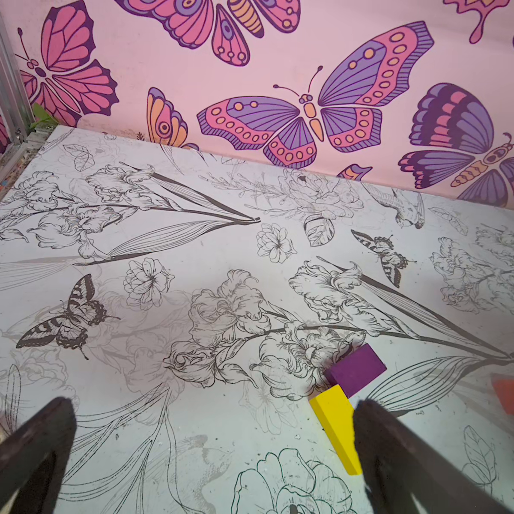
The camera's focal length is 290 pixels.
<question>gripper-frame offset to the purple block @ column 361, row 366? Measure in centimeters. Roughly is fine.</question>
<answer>15 centimeters right, 14 centimeters down and 15 centimeters forward</answer>
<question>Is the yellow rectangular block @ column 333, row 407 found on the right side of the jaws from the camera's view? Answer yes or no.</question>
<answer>yes</answer>
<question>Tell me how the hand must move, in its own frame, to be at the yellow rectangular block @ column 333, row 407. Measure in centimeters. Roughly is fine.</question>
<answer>11 centimeters right, 15 centimeters down and 11 centimeters forward</answer>
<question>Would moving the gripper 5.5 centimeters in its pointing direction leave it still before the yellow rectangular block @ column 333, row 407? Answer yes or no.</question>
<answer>yes</answer>
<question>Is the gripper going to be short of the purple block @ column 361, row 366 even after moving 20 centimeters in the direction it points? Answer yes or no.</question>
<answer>no</answer>
